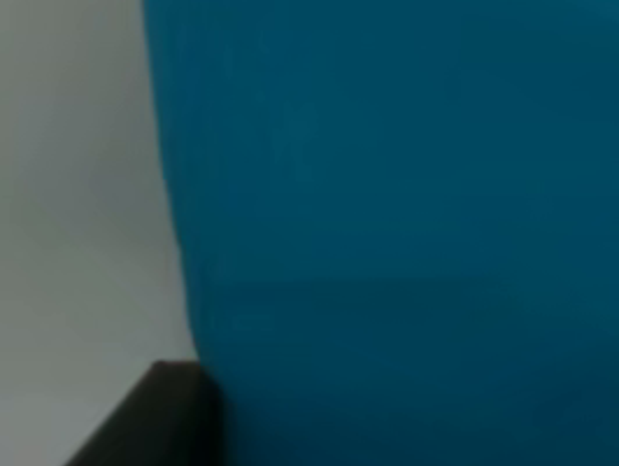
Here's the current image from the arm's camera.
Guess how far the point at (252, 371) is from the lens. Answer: I'd say 4.5 inches.
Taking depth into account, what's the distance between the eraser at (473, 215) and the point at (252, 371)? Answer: Approximately 0.8 inches.
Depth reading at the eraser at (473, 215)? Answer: 4.3 inches from the camera.
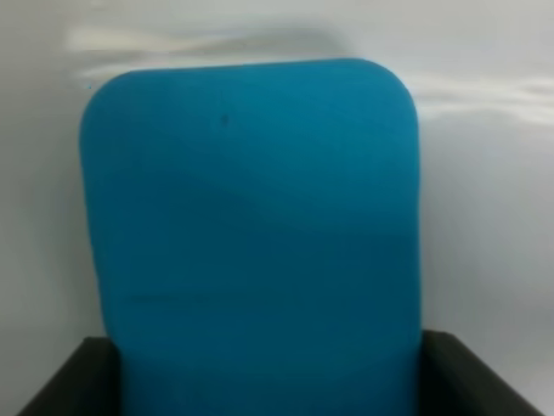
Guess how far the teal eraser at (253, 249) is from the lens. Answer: I'd say 4.2 inches.
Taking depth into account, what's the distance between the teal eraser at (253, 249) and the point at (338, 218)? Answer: Approximately 0.5 inches.
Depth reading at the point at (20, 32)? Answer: 5.2 inches from the camera.
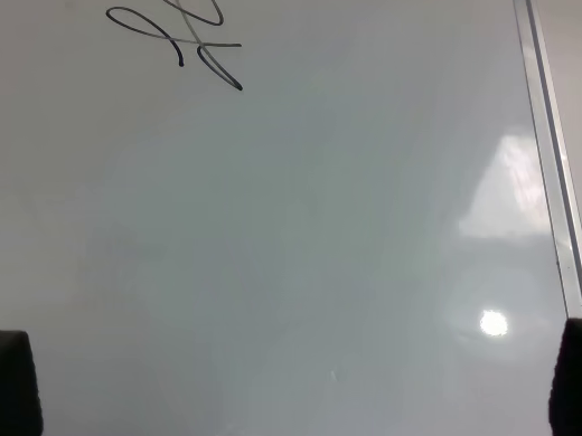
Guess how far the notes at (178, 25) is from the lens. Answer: I'd say 22.3 inches.
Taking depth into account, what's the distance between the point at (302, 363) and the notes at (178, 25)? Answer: Approximately 12.4 inches.
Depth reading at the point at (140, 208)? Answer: 17.8 inches from the camera.
